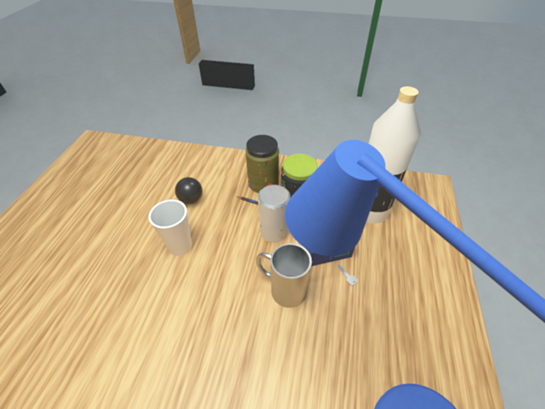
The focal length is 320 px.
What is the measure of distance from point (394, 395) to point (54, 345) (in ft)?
1.933

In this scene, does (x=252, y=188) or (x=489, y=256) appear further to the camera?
(x=252, y=188)

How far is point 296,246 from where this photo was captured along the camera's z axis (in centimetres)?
58.7

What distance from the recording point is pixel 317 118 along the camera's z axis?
2698 millimetres

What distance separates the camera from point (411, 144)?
596 mm

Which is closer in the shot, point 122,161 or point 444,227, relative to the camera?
point 444,227

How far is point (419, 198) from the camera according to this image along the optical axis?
23.1 centimetres

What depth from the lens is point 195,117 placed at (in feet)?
8.946

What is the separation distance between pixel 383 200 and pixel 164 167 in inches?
23.09

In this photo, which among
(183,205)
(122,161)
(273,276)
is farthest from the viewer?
(122,161)

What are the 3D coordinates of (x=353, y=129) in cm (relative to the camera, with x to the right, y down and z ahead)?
(65.2, -59.8, 259.0)

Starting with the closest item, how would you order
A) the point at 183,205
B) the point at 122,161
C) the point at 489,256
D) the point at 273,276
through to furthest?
1. the point at 489,256
2. the point at 273,276
3. the point at 183,205
4. the point at 122,161

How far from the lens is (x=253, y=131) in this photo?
258.2 cm

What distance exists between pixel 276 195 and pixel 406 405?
1.355 ft

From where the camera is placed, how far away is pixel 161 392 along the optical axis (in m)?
0.528

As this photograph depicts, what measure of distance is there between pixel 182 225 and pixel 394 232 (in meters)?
0.470

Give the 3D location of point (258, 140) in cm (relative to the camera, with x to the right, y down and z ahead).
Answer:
(-3.3, -15.0, 76.2)

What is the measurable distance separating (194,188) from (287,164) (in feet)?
0.743

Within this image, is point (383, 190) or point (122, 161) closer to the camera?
point (383, 190)

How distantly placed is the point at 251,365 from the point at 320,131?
224.1 cm

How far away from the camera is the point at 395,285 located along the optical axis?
2.141ft

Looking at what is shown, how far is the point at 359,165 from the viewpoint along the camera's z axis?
24.0 cm

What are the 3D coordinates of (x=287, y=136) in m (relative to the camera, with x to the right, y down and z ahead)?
(0.115, -0.532, 2.536)
